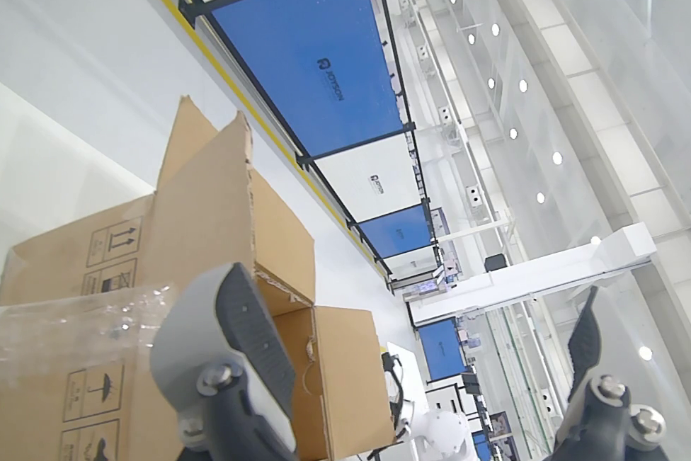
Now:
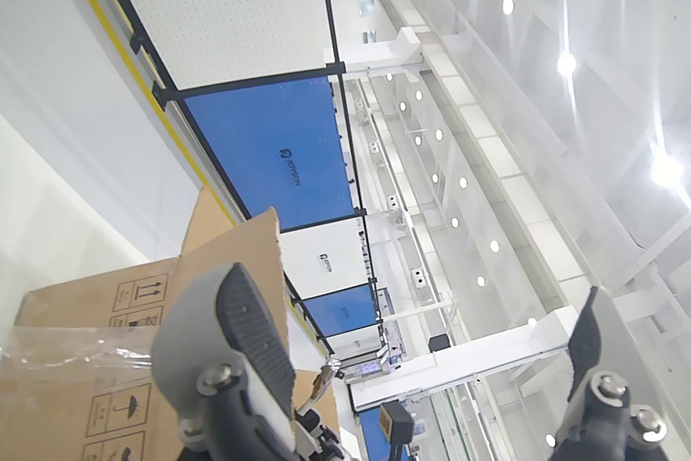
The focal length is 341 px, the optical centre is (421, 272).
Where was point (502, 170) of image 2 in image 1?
[569, 66]
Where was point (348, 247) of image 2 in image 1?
[399, 167]
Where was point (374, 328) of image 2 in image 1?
[430, 248]
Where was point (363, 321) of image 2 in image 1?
[418, 242]
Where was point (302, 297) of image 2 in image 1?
[357, 220]
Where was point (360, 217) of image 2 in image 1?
[410, 133]
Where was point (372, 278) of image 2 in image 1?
[425, 198]
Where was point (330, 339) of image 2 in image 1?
[388, 260]
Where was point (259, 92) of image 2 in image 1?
out of view
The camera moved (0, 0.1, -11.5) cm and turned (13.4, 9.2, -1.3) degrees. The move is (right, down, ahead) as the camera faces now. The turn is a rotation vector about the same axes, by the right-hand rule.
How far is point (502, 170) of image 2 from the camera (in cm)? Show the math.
Match in image 1: (569, 66)
Lens distortion: small
Corrected for the turn = (569, 66) rotated by (-13.4, -9.2, 1.3) degrees = (500, 173)
Parallax in y = 173 − 170 = 3 px, too small to triangulate
Depth ≈ 749.3 cm
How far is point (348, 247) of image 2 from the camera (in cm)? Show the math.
Match in image 1: (399, 167)
Lens distortion: small
Corrected for the turn = (399, 167) rotated by (-13.4, -9.2, 1.3) degrees = (346, 248)
Parallax in x = 346 − 348 = -2 px, too small to triangulate
Depth ≈ 382.2 cm
